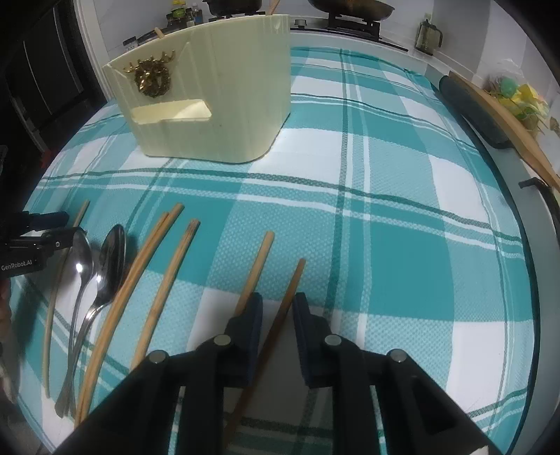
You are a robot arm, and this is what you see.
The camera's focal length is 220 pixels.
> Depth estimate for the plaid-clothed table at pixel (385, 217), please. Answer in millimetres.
Roughly 147 millimetres from the viewpoint.
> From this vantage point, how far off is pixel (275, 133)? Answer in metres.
Estimated at 0.187 metres.
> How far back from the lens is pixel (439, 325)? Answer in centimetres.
It's 10.7 centimetres away.
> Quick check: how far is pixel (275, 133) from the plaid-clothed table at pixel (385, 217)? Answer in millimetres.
My estimate is 125 millimetres.
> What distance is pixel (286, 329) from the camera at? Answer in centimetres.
I'd estimate 11.6 centimetres.
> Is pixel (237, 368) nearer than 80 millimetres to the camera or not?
Yes
